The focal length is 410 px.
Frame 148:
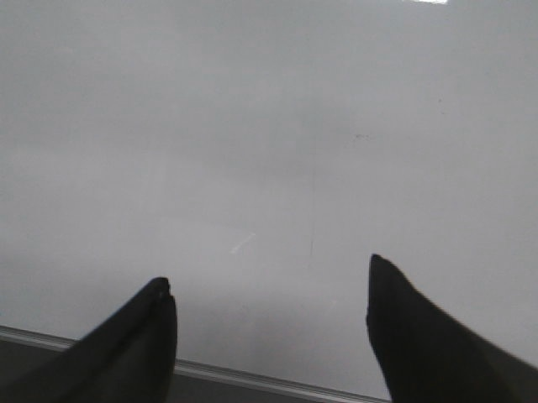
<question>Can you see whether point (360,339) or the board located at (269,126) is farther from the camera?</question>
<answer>Point (360,339) is farther.</answer>
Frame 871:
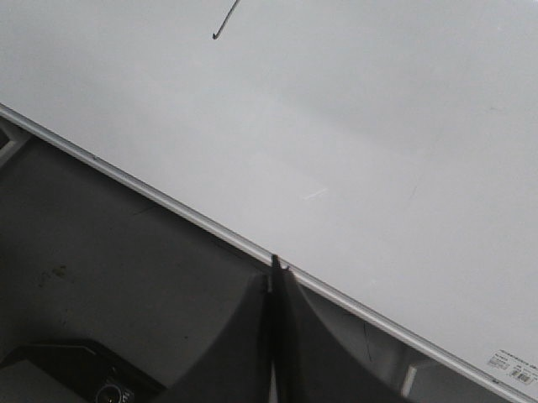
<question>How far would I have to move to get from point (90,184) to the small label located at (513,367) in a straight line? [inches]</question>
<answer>Looks like 46.7 inches.</answer>
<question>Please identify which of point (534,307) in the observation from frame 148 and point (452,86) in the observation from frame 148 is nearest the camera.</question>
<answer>Going with point (452,86) in the observation from frame 148.</answer>
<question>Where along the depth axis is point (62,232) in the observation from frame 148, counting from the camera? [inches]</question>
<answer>The camera is 14.0 inches from point (62,232) in the observation from frame 148.</answer>
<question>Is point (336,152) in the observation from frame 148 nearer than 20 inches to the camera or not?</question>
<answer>yes</answer>
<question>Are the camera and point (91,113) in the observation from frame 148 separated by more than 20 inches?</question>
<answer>no</answer>
